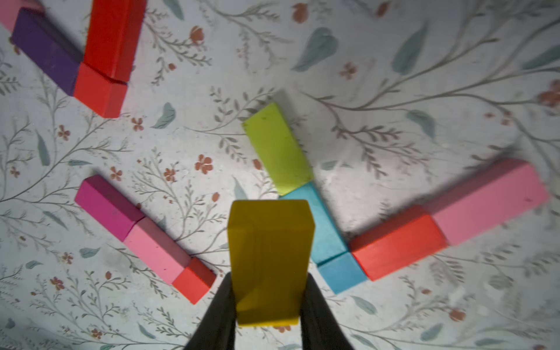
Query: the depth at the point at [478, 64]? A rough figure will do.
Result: around 12 cm
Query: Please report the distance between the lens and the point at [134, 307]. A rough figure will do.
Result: around 23 cm
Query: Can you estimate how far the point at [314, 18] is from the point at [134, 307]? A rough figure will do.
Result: around 32 cm
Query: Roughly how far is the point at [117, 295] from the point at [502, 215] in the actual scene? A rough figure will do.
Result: around 36 cm
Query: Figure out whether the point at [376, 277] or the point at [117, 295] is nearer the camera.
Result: the point at [376, 277]
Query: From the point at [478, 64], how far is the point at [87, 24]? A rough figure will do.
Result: around 29 cm
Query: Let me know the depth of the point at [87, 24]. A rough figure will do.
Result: around 16 cm
